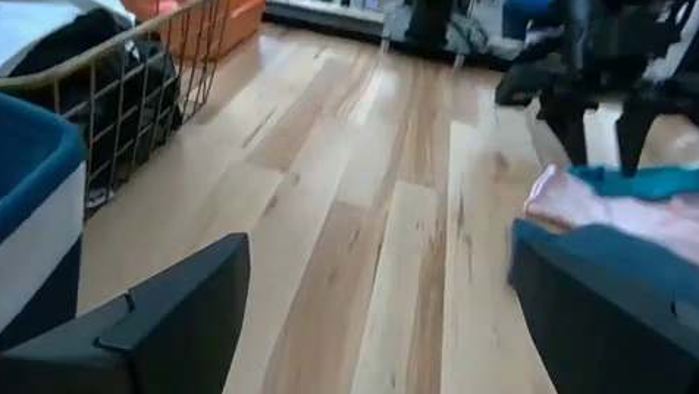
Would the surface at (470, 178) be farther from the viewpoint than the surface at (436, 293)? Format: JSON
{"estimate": true}
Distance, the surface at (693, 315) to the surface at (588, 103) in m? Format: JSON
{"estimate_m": 0.438}
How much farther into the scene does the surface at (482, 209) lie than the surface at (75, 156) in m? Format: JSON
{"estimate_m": 0.250}
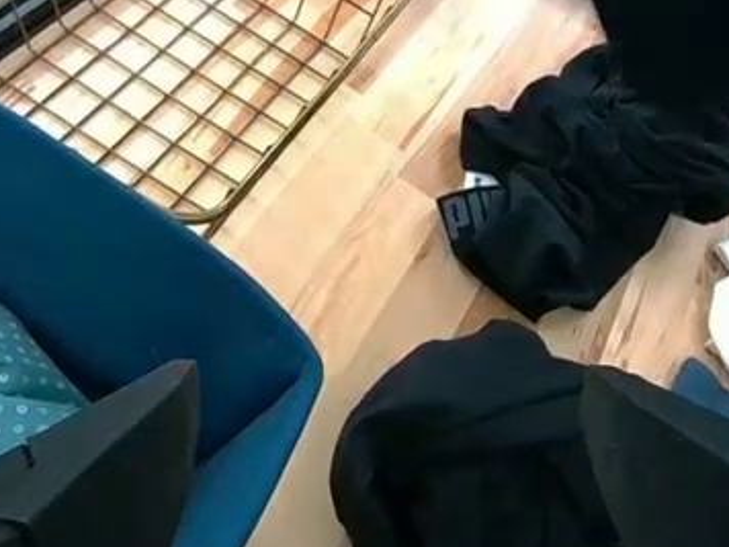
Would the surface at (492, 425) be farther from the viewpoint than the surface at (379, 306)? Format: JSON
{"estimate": false}
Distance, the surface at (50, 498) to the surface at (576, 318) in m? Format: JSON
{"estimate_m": 0.413}
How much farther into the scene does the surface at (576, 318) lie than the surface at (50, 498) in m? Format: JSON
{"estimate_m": 0.378}
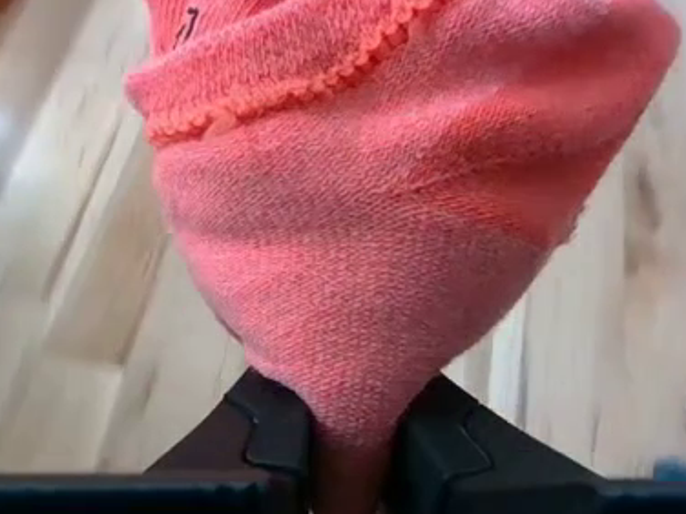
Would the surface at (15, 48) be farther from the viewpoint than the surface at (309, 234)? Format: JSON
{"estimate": true}
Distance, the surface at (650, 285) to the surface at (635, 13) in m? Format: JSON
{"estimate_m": 0.176}
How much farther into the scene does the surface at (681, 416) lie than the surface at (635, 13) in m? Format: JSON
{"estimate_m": 0.131}
